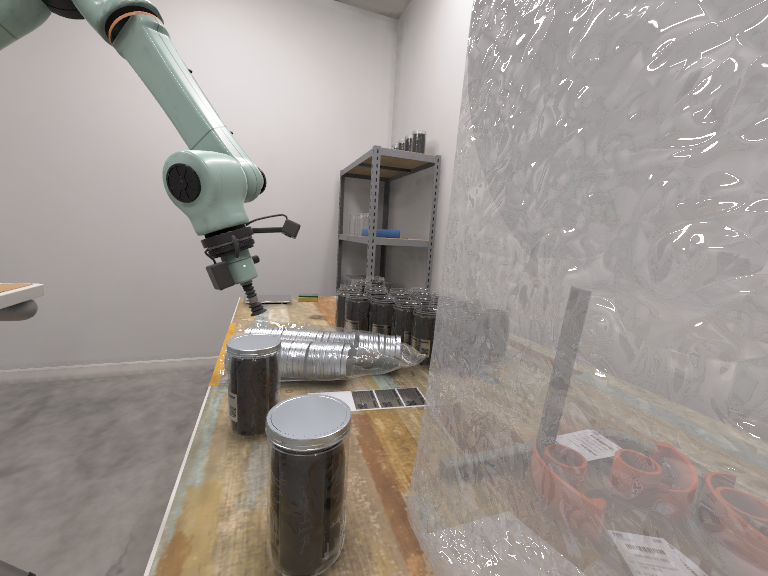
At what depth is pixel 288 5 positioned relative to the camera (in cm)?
233.4

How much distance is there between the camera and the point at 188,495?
1.441 feet

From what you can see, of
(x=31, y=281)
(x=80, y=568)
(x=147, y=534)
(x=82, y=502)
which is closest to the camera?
(x=80, y=568)

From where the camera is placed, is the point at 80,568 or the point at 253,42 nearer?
the point at 80,568

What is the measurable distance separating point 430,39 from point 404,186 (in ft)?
3.021

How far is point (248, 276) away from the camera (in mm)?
473

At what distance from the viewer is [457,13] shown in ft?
5.938

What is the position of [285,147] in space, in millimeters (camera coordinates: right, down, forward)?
(-747, -1065, 2486)

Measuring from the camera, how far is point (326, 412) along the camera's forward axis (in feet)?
1.186

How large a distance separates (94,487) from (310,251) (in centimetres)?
183.7

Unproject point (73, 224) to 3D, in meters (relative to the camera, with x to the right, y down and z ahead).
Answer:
(-2.025, -0.414, 2.139)

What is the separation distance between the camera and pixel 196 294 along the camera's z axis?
2.454 metres

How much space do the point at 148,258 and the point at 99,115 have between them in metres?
0.931

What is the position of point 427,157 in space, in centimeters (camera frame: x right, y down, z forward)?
(25.6, -76.7, 192.8)

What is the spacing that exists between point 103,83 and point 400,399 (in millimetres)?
2725

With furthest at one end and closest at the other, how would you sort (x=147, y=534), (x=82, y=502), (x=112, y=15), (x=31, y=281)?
(x=31, y=281), (x=82, y=502), (x=147, y=534), (x=112, y=15)

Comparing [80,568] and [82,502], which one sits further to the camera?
[82,502]

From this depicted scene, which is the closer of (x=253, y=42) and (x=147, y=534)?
(x=147, y=534)

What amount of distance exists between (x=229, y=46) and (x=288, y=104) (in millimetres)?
496

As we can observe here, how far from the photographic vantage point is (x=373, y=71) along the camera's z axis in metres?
2.607

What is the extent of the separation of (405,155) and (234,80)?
142.8 centimetres

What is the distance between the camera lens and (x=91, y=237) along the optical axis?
218.2 cm

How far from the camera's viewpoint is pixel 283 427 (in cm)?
33.0
